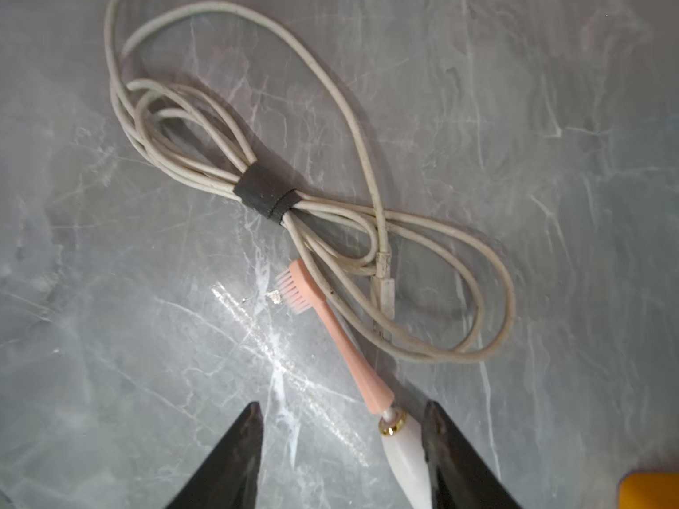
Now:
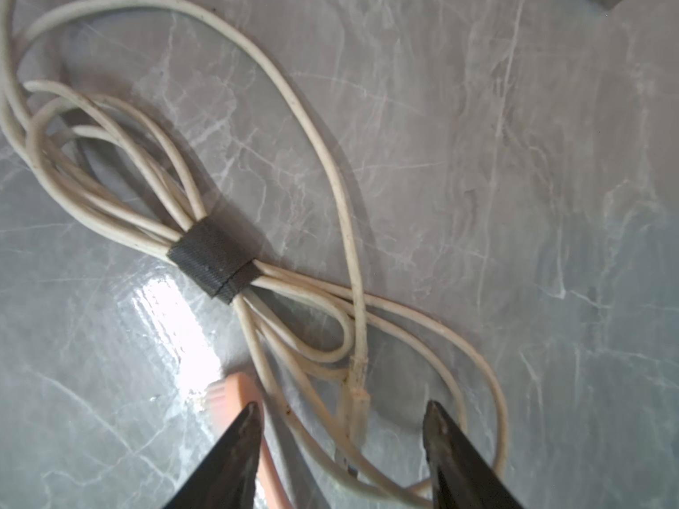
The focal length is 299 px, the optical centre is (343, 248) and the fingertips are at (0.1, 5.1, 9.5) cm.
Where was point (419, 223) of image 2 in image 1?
[413, 110]
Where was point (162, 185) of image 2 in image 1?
[224, 142]
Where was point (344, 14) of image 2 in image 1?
out of view
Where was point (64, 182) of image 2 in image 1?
[161, 149]
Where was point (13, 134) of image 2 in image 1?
[126, 121]
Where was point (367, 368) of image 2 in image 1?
[390, 259]
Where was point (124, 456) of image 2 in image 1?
[233, 349]
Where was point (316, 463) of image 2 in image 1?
[368, 334]
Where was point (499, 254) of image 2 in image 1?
[490, 114]
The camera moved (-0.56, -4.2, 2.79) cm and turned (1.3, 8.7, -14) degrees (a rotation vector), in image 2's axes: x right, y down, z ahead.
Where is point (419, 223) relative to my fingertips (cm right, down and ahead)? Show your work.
Same point in image 1: (413, 110)
Lens distortion: small, but non-square pixels can throw off triangulation
Estimated depth ≈ 12.1 cm
Right of the camera = (x − centre x) × depth / focal length = (419 − 343) × 12.1 / 299 = 3.1 cm
Down from the camera = (y − centre y) × depth / focal length = (223 − 248) × 12.1 / 299 = -1.0 cm
Offset = (right, down, depth) − fingertips = (3.1, -1.0, 12.1) − (0.1, 5.1, 9.5) = (3.0, -6.1, 2.6) cm
Between the fingers? no
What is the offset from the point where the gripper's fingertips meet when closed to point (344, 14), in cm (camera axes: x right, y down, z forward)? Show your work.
Same point in image 1: out of view, so can't triangulate
Estimated depth ≈ 11.5 cm
Right of the camera ≈ 0.1 cm
Down from the camera ≈ -8.4 cm
Offset = (right, down, depth) − fingertips = (0.1, -8.4, 11.5) − (0.1, 5.1, 9.5) = (0.0, -13.5, 2.0) cm
Between the fingers? no
